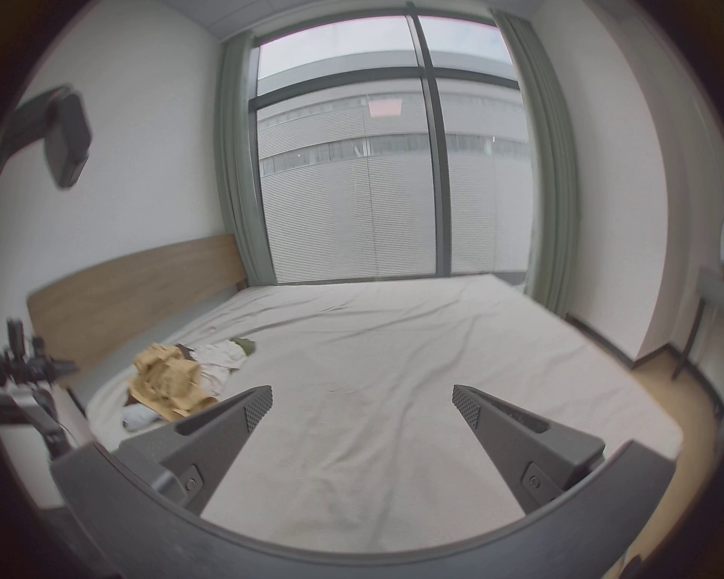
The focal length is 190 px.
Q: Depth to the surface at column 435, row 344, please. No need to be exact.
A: approximately 63 centimeters
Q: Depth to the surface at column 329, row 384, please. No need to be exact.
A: approximately 51 centimeters
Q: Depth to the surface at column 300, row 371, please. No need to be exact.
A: approximately 57 centimeters
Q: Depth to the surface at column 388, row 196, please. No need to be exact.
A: approximately 134 centimeters
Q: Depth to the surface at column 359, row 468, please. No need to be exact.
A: approximately 29 centimeters
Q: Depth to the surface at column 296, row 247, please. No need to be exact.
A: approximately 152 centimeters
